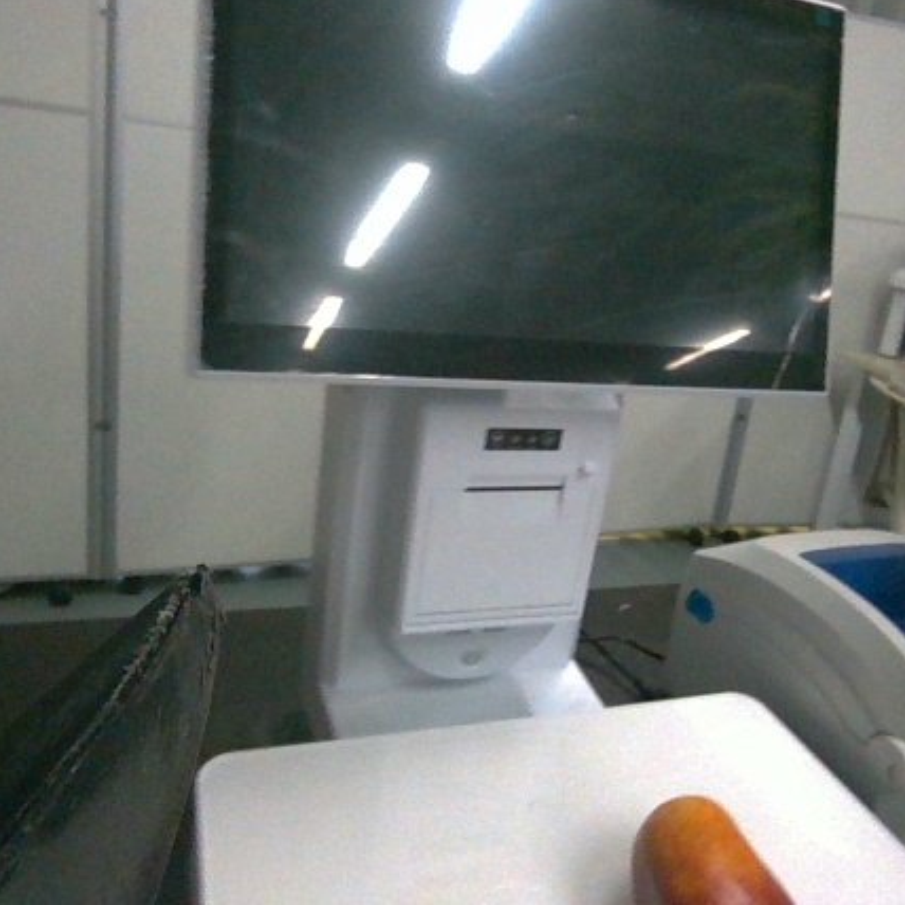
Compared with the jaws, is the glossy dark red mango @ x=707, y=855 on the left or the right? right
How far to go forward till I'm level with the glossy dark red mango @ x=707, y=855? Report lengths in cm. 13.0
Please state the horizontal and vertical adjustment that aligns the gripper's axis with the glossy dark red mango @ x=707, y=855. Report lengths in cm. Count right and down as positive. (8.1, 26.2)
